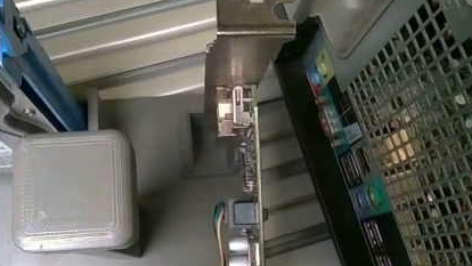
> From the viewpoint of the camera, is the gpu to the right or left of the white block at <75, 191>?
right
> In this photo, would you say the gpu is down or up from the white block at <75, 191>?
down
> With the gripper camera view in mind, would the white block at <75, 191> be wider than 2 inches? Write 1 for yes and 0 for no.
0
